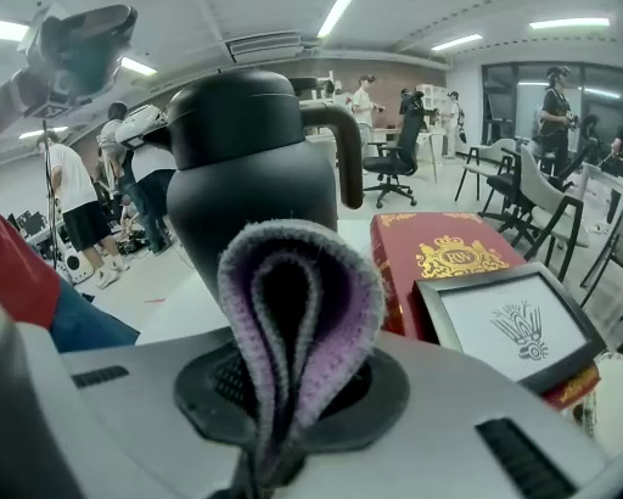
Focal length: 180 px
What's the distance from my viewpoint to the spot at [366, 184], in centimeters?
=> The depth is 258.6cm.
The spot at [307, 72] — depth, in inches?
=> The spot at [307, 72] sits about 114.5in away.
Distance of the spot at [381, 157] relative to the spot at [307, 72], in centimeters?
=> 307.0cm
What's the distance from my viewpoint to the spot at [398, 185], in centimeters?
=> 197.0cm or so.
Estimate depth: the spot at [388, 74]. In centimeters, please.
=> Estimated at 311.7cm.
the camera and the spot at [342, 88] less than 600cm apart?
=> yep
